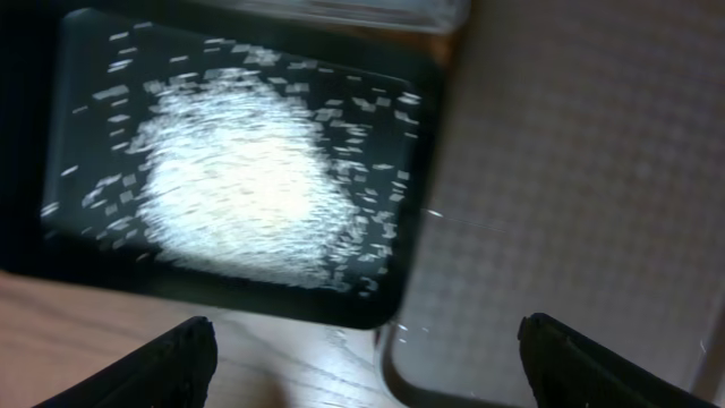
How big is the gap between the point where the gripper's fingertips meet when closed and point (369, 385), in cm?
23.7

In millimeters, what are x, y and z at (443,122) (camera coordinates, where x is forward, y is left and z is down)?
(274, -58, -61)

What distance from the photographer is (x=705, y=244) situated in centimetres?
30.4

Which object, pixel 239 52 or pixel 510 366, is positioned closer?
pixel 239 52

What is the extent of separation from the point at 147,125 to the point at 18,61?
7.5 centimetres

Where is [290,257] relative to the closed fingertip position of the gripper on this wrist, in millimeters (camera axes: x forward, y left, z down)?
(182, 55, 6)

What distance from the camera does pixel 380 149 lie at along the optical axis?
27.3 cm

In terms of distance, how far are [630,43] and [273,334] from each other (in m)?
0.36

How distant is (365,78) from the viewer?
0.872 feet

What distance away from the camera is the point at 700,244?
11.97 inches

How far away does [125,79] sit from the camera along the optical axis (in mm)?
253

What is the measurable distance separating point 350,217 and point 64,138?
20.8 centimetres

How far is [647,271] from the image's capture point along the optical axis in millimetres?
304

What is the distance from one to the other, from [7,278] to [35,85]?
14.3 centimetres

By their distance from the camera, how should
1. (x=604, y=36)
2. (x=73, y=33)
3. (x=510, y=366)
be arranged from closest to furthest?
(x=73, y=33) < (x=604, y=36) < (x=510, y=366)

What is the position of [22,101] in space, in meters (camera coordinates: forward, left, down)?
(0.230, 0.216, -0.065)

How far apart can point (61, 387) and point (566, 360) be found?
14.14 inches

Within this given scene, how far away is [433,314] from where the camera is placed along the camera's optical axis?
0.966 feet

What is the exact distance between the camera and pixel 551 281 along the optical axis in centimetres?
29.8

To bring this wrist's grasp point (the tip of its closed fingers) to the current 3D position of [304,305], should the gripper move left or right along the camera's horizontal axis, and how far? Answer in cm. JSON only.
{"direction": "left", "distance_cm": 4.3}

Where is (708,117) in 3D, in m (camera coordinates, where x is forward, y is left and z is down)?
(0.291, -0.274, -0.070)

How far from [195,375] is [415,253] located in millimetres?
209

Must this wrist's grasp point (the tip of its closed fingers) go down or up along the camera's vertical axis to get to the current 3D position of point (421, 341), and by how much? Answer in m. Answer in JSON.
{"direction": "down", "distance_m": 0.077}

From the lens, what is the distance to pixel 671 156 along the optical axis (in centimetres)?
29.3

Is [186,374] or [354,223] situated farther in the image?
[354,223]

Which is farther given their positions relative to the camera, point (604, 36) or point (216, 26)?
point (604, 36)

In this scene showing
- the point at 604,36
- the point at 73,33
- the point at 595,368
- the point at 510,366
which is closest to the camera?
the point at 595,368
